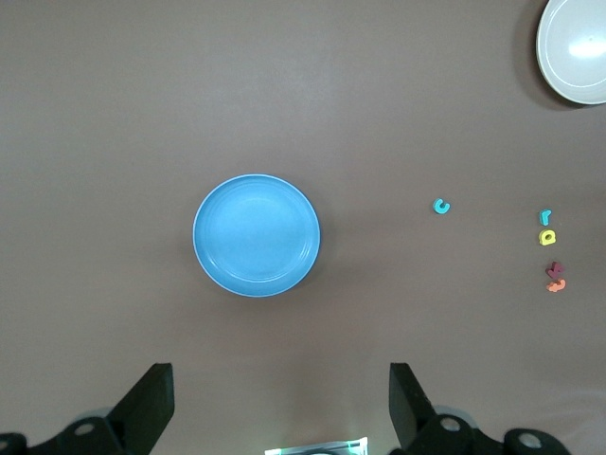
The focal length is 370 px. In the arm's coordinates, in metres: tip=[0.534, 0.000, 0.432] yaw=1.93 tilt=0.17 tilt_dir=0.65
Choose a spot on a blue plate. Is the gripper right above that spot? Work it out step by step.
Blue plate: at (257, 236)
Where the gripper would land: (285, 203)
Gap right in the image ≈ -0.049 m
Gap up in the image ≈ -0.053 m
Image right, in the arm's axes = (cos(yaw), sin(yaw)) = (cos(1.93), sin(1.93)) = (-0.352, 0.936)
Image up, in the arm's axes = (-sin(yaw), cos(yaw)) = (-0.936, -0.352)
Move = gap right × image right + gap up × image up = -0.049 × (-0.352, 0.936) + (-0.053) × (-0.936, -0.352) = (0.067, -0.027) m
Target = tip + move = (0.534, 0.000) + (0.067, -0.027) = (0.601, -0.027) m
Distance to move = √(0.067² + (-0.027)²) = 0.072 m
Lined up (within 0.02 m)? 0.072 ≥ 0.02, so no
